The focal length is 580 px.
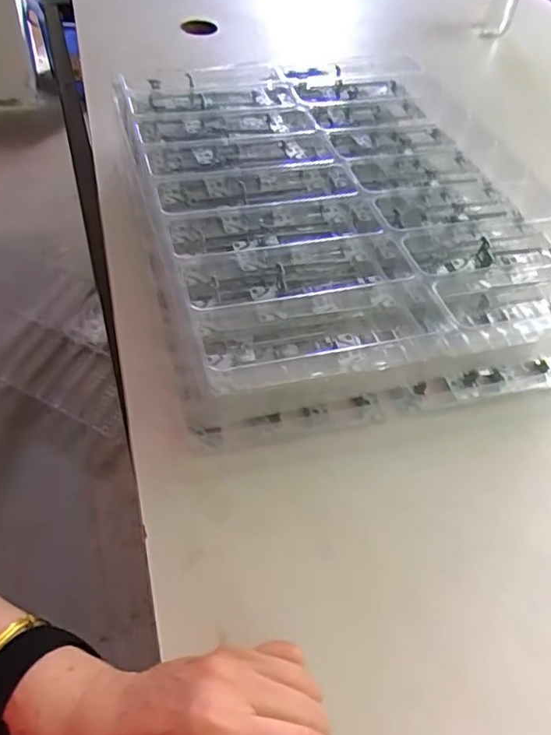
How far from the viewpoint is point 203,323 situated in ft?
1.30

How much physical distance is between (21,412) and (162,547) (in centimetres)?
99.3

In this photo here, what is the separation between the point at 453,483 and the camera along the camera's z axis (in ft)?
1.37

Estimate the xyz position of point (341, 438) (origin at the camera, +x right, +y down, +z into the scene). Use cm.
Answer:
(4.8, 5.2, 43.2)

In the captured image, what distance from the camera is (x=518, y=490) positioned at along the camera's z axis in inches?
16.68

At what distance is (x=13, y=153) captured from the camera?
1.93 m

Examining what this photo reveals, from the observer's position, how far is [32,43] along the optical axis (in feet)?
7.33

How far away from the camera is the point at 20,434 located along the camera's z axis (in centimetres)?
122.5

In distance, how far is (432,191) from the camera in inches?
19.65

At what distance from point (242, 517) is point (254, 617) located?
0.192 feet

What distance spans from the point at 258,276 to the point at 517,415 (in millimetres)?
232

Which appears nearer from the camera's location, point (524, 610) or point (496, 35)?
point (524, 610)

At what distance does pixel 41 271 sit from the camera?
60.34 inches

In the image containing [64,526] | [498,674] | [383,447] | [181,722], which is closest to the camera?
[181,722]

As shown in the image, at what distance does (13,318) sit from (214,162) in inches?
40.33

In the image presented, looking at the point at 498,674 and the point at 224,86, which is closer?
the point at 498,674

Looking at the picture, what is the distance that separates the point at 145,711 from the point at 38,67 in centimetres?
255.7

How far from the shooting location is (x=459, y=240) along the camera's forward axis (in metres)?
0.47

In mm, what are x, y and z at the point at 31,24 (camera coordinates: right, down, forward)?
(-953, -1340, 2157)

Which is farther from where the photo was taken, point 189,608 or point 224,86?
point 224,86

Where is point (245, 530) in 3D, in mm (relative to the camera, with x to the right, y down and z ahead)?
(-19, 103, 372)

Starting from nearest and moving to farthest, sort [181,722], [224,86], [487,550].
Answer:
[181,722]
[487,550]
[224,86]

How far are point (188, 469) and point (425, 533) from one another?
16.4 centimetres
